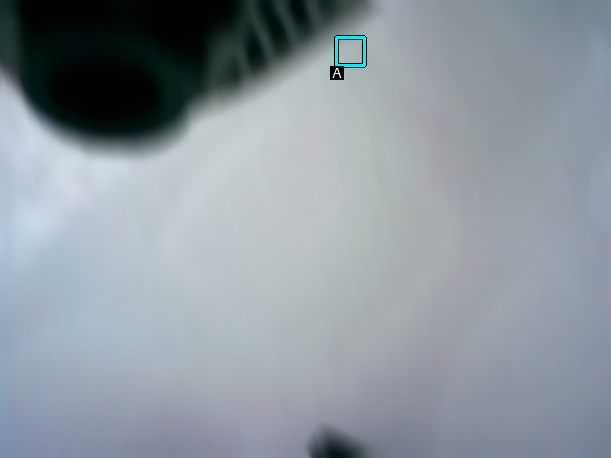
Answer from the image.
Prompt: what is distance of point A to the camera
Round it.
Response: Approx. 19 cm

